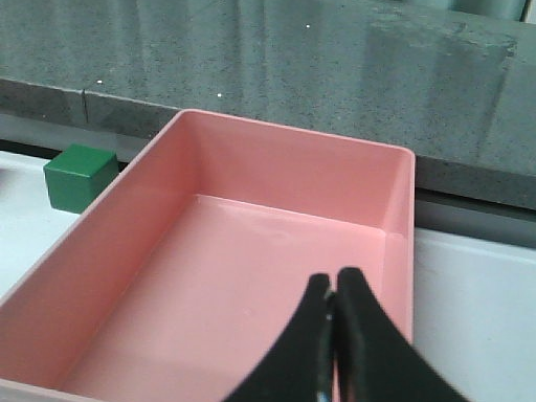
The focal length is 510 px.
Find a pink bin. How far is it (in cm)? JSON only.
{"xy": [175, 281], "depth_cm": 45.4}
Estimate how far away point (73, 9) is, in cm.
74.3
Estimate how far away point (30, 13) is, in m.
0.71
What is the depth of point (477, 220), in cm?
56.5
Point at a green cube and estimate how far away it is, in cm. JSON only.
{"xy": [82, 171], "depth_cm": 50.1}
